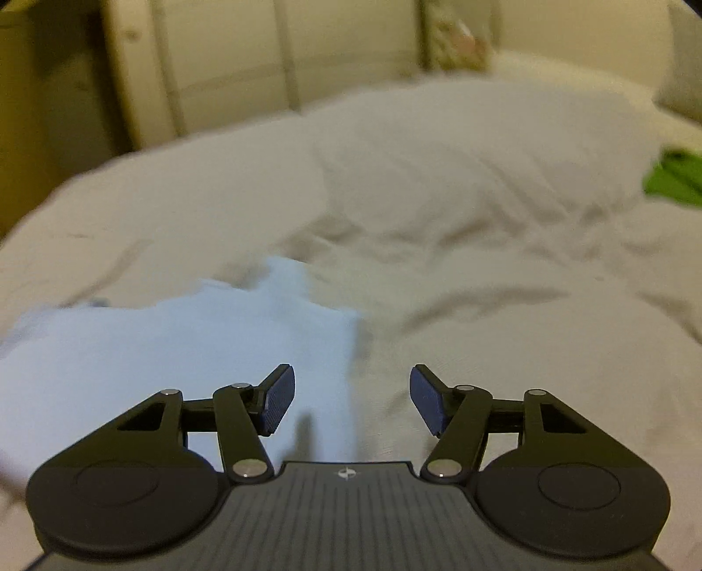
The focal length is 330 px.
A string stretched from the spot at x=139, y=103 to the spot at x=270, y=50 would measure 32.4 inches.
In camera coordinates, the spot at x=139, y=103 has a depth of 53.2 inches.
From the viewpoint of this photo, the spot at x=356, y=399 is 9.0 inches away.
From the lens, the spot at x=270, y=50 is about 53.0 inches away.
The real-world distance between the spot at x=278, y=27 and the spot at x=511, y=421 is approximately 76.7 inches.
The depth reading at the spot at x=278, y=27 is 49.6 inches.
